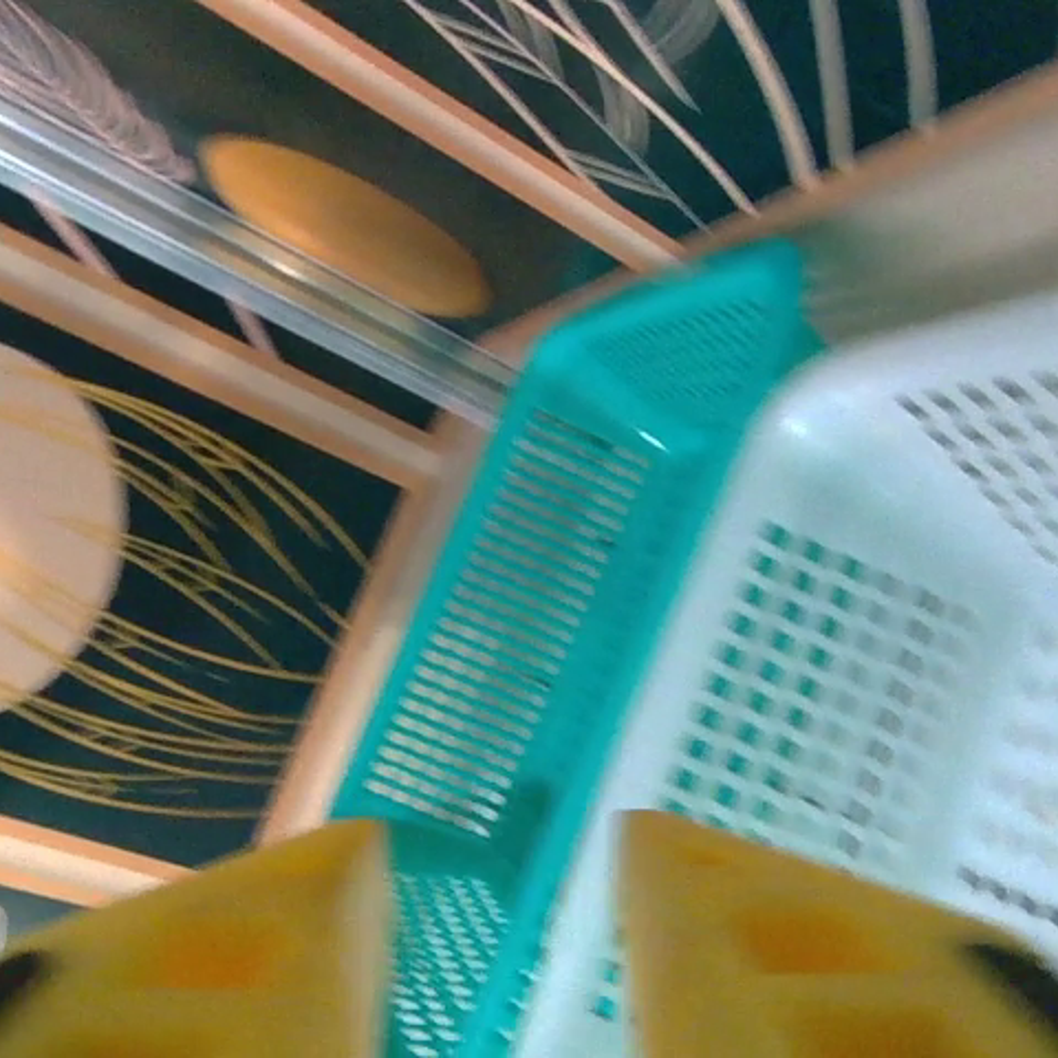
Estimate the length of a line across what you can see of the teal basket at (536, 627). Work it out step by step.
Real size ~ 34.4 cm
Edges: (395, 984), (710, 260)
Size in the image = sqrt((710 - 395)**2 + (984 - 260)**2) = 790 px
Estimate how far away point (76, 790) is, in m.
0.580
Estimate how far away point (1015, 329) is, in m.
0.209
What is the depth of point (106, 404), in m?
0.575
